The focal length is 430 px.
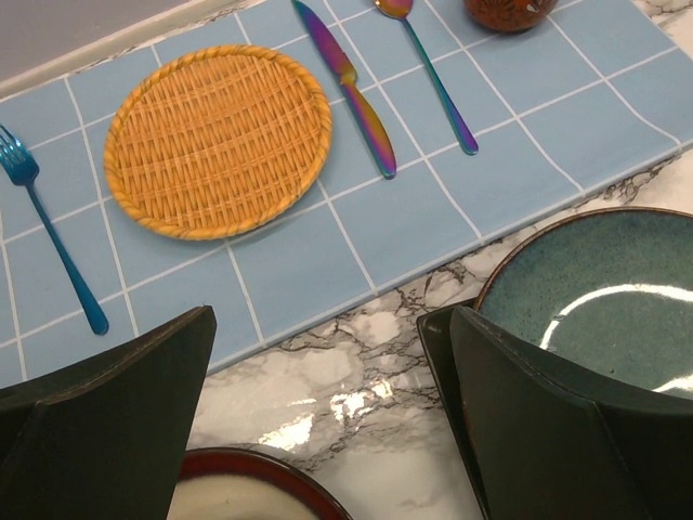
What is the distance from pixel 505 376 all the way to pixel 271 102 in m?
0.307

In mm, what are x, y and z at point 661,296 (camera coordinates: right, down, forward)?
(188, 19, 253)

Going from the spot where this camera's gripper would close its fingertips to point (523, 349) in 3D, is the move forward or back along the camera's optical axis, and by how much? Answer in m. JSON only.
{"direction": "back", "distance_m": 0.048}

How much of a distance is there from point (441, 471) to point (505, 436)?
176 millimetres

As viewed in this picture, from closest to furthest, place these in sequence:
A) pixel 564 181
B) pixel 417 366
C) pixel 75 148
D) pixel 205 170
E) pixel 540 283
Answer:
pixel 540 283
pixel 417 366
pixel 564 181
pixel 205 170
pixel 75 148

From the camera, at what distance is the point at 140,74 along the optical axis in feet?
1.244

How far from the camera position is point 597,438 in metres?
0.062

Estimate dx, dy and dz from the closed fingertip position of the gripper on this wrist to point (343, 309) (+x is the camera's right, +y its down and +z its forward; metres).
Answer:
(0.003, 0.011, 0.138)

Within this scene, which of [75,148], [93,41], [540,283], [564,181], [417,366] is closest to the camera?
[540,283]

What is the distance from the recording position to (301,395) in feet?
0.902

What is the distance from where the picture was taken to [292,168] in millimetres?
315

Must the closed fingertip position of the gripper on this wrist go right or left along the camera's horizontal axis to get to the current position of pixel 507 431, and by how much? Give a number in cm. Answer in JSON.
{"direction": "right", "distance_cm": 4.3}

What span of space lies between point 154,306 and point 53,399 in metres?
0.247

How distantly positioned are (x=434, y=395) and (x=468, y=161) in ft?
0.572

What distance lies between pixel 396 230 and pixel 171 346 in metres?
0.214

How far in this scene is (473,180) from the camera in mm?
317

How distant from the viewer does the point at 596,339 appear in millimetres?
250

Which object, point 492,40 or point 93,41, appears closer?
point 492,40

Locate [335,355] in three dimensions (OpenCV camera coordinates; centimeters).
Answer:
(-0.9, 6.0, 28.2)

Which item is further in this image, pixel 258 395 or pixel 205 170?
pixel 205 170

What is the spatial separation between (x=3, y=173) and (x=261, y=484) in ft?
1.101

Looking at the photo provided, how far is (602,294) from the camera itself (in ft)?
0.841

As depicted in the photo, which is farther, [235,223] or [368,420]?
[235,223]

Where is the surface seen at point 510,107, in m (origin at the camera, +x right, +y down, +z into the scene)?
(0.129, -0.126, 0.338)

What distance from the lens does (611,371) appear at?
0.799ft

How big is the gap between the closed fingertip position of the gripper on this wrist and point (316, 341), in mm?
142

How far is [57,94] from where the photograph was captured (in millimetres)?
380
